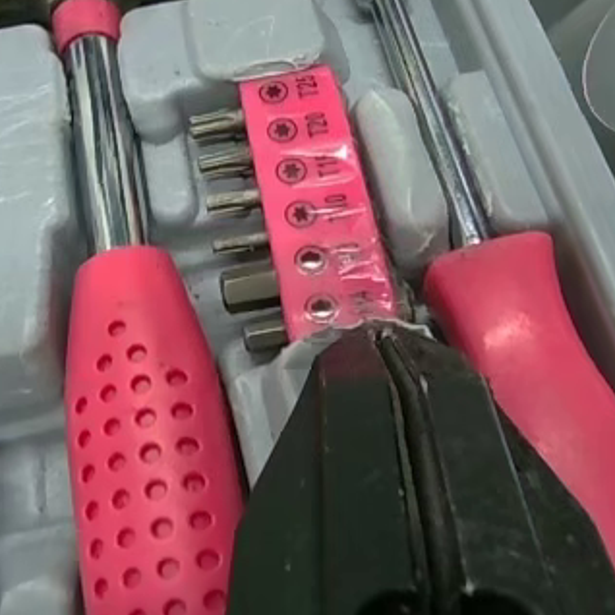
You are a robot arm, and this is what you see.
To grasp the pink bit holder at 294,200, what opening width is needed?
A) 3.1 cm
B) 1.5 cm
B) 1.5 cm
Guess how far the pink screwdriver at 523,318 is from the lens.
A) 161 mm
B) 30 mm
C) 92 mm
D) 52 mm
C) 92 mm
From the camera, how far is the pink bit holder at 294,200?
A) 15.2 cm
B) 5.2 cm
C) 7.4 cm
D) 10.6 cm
D) 10.6 cm
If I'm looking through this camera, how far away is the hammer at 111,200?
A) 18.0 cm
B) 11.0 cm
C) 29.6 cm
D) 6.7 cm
B) 11.0 cm
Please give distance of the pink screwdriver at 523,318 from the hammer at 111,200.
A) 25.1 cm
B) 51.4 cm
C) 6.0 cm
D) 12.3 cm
C) 6.0 cm
